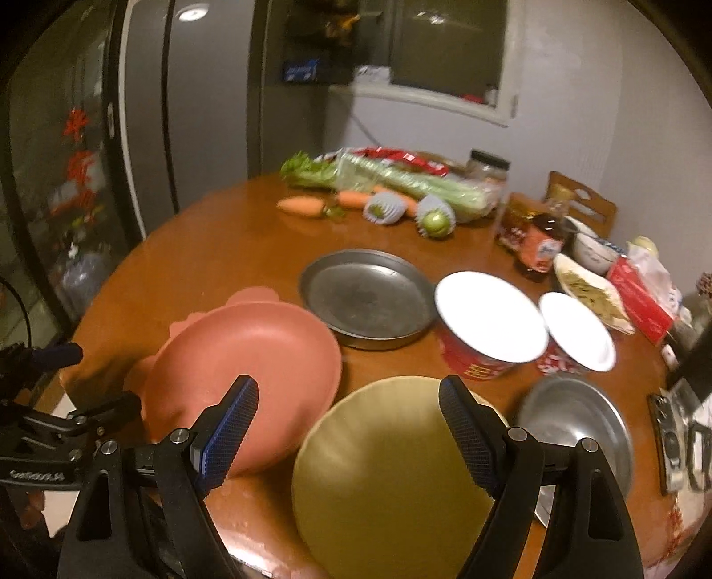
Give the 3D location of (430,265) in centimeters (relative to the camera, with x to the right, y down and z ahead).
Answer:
(10.6, -5.2, 35.2)

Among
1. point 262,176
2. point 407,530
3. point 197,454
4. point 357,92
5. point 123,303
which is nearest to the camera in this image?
point 197,454

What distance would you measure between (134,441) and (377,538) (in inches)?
7.31

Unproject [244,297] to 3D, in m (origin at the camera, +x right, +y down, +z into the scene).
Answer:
(-0.095, -0.007, 0.232)

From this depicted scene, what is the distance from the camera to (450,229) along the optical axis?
0.393 meters

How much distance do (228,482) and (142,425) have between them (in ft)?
0.282

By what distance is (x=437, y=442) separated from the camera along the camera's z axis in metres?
0.168

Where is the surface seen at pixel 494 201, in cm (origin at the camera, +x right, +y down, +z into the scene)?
(26.0, -18.7, 42.6)

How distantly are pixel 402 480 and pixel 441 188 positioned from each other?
432 millimetres

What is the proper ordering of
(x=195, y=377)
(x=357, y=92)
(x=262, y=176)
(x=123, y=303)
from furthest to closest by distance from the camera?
(x=357, y=92)
(x=262, y=176)
(x=123, y=303)
(x=195, y=377)

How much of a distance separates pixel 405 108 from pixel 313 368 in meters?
1.391

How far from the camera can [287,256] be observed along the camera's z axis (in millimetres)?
334

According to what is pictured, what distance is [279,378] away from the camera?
19.8 centimetres

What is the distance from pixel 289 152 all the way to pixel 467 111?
88.0 cm

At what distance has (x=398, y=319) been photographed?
0.268 m

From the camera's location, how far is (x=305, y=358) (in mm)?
207

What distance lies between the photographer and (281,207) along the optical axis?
0.424m

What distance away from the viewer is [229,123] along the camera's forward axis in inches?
28.89

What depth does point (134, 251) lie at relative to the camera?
31.9cm

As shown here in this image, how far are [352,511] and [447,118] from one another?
147.4 centimetres

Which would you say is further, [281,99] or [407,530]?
[281,99]

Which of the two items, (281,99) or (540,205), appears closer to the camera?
(540,205)

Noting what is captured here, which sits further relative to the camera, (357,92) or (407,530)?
(357,92)
